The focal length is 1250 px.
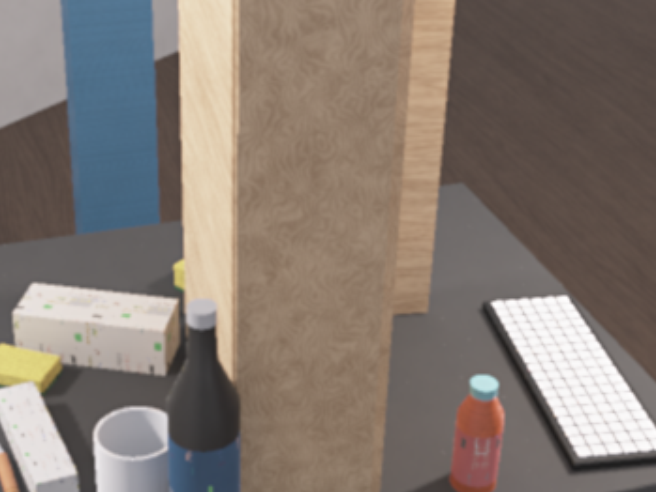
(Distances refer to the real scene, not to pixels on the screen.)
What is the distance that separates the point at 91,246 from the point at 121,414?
1.823ft

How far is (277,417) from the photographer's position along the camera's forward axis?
1.342m

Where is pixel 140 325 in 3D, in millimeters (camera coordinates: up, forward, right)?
(-103, 1606, -242)

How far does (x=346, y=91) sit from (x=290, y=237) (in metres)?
0.161

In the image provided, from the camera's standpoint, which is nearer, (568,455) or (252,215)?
(252,215)

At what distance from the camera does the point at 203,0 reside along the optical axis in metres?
1.278

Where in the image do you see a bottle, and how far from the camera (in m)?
(203, 445), 1.267 m

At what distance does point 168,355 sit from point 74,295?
15.3 centimetres

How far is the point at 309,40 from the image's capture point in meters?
1.134

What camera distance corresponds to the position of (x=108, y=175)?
2.856m

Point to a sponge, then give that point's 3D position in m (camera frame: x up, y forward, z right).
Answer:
[21,369], at (-0.157, 1.588, -0.391)

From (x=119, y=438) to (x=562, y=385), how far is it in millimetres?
574

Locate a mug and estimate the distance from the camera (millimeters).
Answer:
(132,481), 1352 millimeters

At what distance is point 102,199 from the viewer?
2.882m

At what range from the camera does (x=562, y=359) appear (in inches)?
65.87

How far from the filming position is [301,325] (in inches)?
50.78

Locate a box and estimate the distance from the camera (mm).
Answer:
[36,445], 1441 mm

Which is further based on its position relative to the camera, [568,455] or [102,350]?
[102,350]

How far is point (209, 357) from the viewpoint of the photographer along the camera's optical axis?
1.243m

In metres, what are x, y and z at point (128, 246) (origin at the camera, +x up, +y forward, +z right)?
(-0.002, 1.919, -0.307)
